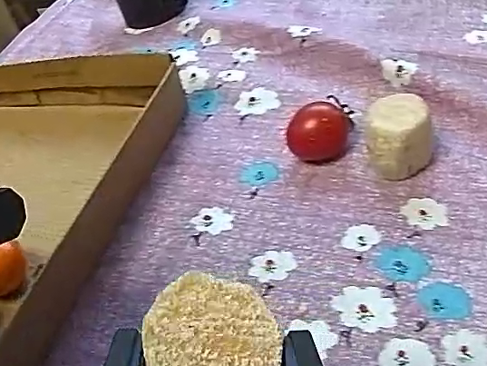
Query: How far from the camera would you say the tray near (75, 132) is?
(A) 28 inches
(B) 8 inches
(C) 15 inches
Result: C
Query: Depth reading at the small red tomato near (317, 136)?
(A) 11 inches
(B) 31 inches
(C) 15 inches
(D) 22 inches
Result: A
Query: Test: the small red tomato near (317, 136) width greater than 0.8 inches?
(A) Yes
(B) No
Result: A
